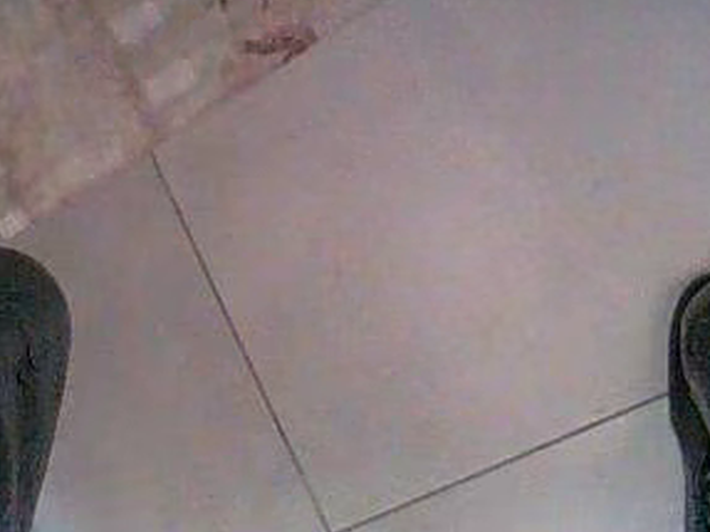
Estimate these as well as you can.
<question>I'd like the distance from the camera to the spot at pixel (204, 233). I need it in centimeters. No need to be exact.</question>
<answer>approximately 70cm</answer>
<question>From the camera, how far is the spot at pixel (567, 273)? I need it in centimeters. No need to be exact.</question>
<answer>approximately 64cm</answer>
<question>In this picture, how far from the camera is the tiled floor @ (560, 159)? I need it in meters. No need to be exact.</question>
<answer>approximately 0.64m</answer>
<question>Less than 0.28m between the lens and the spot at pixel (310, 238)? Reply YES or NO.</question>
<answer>NO</answer>
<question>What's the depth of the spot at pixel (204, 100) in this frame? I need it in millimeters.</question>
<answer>approximately 694mm</answer>
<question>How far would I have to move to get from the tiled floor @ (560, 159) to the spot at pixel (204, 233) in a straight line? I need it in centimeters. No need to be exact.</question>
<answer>approximately 25cm</answer>
